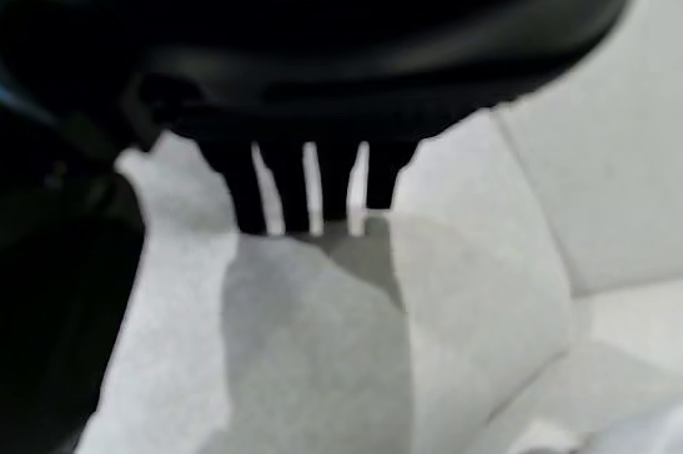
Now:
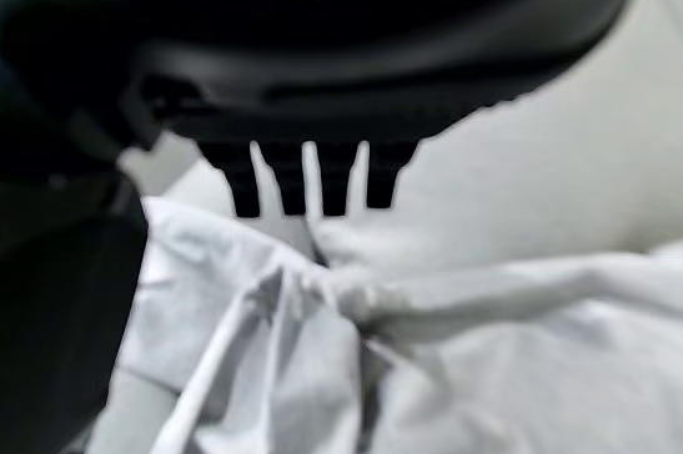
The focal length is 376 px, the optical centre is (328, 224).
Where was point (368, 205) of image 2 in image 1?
on the gripper
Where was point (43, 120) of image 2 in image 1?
on the gripper
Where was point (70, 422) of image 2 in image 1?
on the gripper
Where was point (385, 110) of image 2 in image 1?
on the gripper
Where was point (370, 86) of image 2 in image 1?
on the gripper
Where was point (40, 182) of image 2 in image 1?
on the gripper
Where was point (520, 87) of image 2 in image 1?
on the gripper
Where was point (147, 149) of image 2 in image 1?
on the gripper
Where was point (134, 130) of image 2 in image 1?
on the gripper
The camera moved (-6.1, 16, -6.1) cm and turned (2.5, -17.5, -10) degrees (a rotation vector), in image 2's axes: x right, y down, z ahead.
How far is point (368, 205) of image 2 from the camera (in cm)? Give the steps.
In image 1: it moves with the camera, so can't triangulate
Depth ≈ 11.8 cm
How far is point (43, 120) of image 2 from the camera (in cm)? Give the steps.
In image 1: it moves with the camera, so can't triangulate
Depth ≈ 6.0 cm
